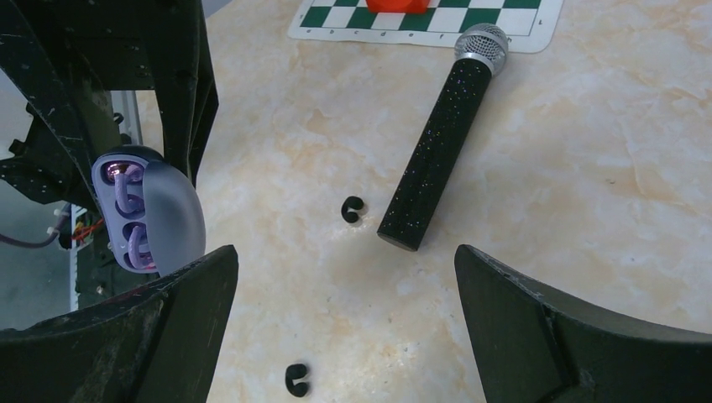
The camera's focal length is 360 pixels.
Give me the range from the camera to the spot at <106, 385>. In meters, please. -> around 0.068 m
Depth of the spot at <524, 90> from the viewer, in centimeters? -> around 35.4 cm
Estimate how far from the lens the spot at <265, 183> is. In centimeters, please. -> around 41.9 cm
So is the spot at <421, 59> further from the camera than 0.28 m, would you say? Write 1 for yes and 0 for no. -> 1
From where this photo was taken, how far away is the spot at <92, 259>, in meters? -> around 0.457 m
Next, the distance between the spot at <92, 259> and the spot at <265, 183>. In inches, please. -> around 9.9 in
